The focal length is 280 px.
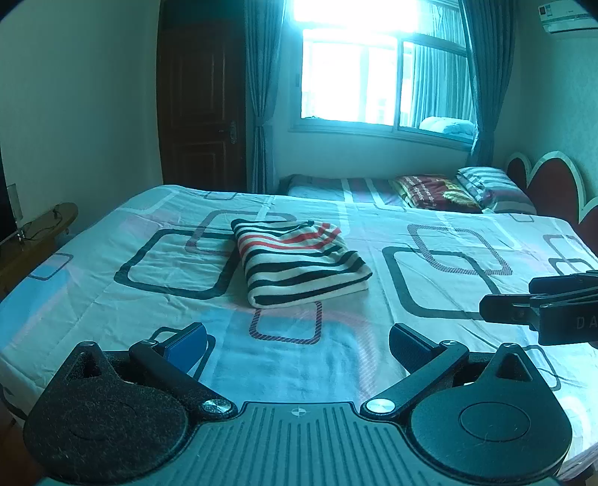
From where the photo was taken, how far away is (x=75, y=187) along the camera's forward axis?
1.300 metres

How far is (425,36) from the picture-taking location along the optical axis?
1.602m

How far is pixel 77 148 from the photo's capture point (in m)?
1.231

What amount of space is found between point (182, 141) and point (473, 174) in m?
2.379

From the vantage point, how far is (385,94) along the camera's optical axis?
1970 mm

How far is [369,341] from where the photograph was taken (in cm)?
41.4

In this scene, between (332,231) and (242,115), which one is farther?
(242,115)

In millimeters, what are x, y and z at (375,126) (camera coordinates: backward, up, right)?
(-2025, 1086, 632)

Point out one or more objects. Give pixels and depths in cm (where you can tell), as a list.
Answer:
- dark door (202, 105): 192.2 cm
- window (374, 75)
- bed (112, 314): 40.3 cm
- striped garment (299, 262): 50.9 cm

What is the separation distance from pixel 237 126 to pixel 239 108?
0.503 feet

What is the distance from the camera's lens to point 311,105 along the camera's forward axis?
206.0 cm

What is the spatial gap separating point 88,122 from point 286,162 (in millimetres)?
1549

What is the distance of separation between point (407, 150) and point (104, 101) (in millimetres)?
2360

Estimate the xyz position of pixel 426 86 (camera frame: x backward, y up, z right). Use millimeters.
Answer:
(-2018, 1610, 1188)

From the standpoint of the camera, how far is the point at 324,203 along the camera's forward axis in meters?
0.873

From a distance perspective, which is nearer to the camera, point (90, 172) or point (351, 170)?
point (90, 172)

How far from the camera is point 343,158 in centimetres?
214.6

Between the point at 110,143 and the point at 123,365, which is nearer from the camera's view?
the point at 123,365
